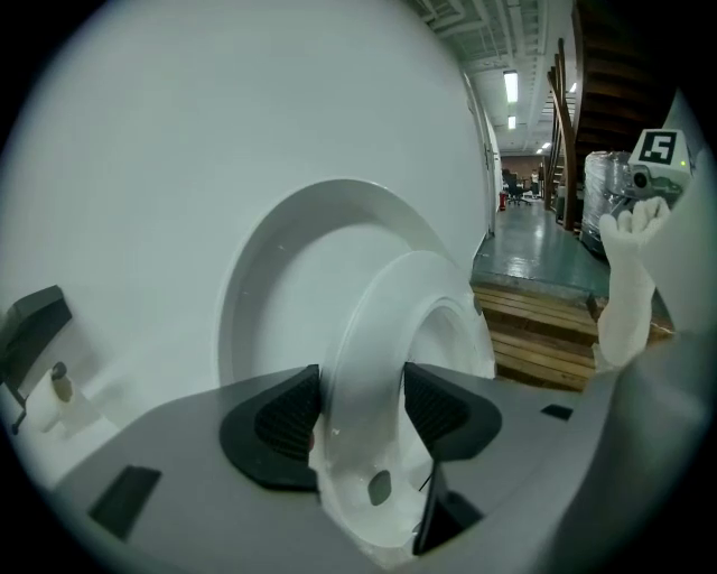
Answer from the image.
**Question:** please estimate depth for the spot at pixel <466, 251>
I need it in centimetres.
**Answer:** Approximately 101.0 cm.

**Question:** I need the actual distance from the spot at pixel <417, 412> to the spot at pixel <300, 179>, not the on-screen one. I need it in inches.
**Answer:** Close to 10.7 in.

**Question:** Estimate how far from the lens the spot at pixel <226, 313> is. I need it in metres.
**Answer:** Estimated at 0.071 m.

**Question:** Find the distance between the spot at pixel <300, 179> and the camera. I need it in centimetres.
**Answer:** Around 20.3 cm.

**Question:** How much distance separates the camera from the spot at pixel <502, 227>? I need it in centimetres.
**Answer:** About 200.7 cm from the camera.

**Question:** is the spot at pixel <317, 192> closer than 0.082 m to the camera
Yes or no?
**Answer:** No

